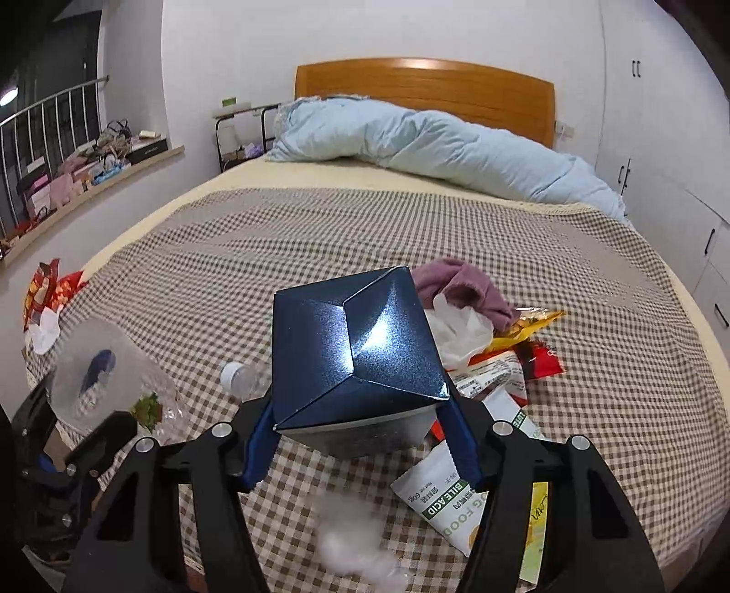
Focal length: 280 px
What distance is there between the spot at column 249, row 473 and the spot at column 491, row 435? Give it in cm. 6.9cm.
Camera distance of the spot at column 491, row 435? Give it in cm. 7.0cm.
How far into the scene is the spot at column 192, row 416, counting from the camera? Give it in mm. 224mm.
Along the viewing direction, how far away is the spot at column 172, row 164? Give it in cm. 133.1cm.
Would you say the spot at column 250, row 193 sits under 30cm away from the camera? No.
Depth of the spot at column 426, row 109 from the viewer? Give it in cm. 146.2cm.
